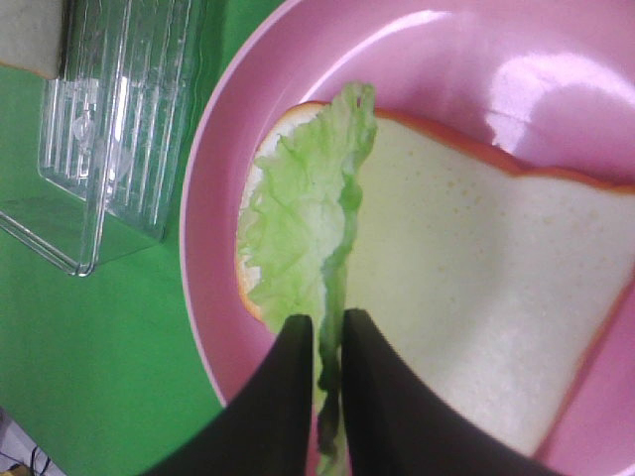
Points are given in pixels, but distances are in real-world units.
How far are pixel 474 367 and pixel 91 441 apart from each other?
0.922 feet

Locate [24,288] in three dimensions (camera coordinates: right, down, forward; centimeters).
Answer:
(-20.4, 4.7, 34.9)

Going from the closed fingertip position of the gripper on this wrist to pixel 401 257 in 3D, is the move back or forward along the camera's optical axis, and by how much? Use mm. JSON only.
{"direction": "forward", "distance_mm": 43}

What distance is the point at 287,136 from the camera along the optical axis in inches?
6.95

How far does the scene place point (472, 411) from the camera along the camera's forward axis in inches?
6.15

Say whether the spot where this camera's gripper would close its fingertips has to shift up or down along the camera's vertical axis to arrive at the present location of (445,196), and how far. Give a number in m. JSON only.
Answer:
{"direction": "up", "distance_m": 0.038}

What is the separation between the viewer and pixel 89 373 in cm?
31.9

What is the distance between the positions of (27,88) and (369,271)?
0.262 metres

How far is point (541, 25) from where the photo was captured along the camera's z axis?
146 millimetres

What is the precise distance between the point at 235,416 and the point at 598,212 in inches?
4.23

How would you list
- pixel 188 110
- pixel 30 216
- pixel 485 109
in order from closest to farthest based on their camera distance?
pixel 485 109 → pixel 188 110 → pixel 30 216

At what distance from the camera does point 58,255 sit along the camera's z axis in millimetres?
230

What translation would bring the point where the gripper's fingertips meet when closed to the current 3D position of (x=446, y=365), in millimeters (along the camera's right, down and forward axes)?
(41, 15, 38)

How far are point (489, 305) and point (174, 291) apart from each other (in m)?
0.173

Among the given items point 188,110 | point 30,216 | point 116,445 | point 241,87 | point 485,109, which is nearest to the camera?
point 485,109

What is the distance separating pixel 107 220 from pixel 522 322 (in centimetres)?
22.3

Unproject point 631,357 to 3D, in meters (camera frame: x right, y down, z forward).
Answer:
(0.095, 0.041, 0.151)

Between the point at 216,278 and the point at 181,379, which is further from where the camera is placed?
the point at 181,379

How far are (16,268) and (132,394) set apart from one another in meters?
0.134

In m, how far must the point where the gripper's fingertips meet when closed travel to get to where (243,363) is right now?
0.105

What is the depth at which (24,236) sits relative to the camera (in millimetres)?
241

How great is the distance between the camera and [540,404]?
14.6 cm

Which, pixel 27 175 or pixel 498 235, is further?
pixel 27 175

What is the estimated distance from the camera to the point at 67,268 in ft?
0.729

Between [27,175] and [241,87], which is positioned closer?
[241,87]

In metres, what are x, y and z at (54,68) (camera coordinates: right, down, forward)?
(-0.148, -0.085, 0.282)

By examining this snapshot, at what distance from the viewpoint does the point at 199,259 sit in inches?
8.39
